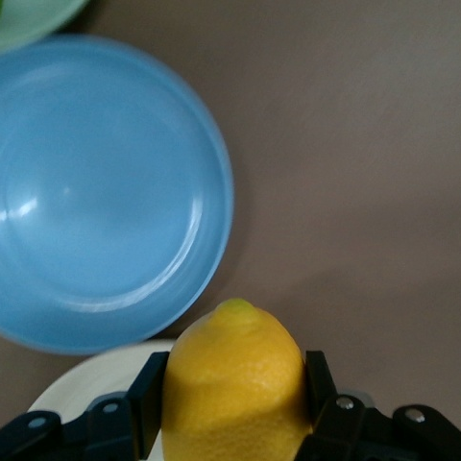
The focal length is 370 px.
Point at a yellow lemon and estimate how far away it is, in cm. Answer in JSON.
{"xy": [234, 383], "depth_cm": 12.1}
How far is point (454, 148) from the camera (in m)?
0.260
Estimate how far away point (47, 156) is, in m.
0.244
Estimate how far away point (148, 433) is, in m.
0.125
